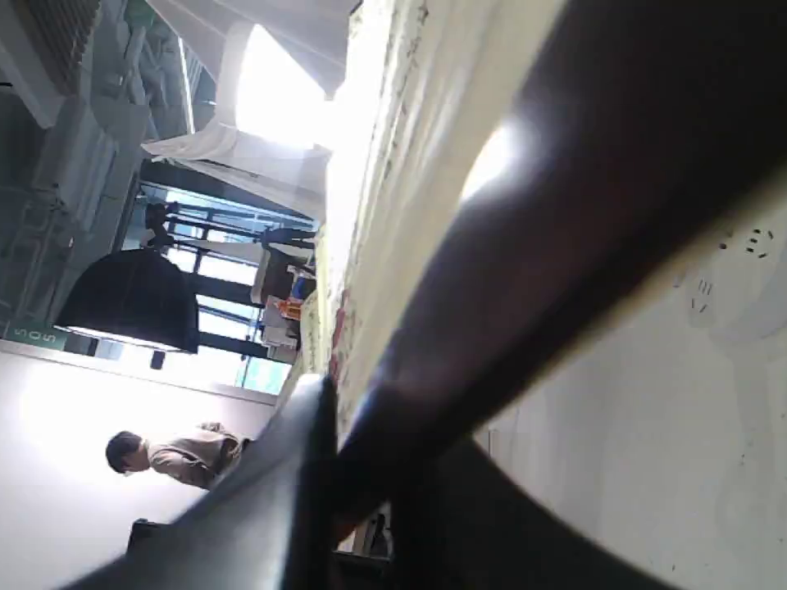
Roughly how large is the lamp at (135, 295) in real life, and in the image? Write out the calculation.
Physical size ≈ 62.3 cm
Edge pixels: (74, 284), (197, 307)
Size in pixels = √((197 - 74)² + (307 - 284)²) = 125 px
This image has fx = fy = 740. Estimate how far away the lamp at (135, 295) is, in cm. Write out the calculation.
Depth = focal length · physical size / size in pixels = 740 · 62.3 / 125 = 368.8 cm
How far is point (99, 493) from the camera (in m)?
3.68
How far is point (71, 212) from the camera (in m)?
5.48
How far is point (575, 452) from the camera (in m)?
0.72
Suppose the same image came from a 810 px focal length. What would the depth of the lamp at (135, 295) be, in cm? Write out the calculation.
Depth = focal length · physical size / size in pixels = 810 · 62.3 / 125 = 403.7 cm
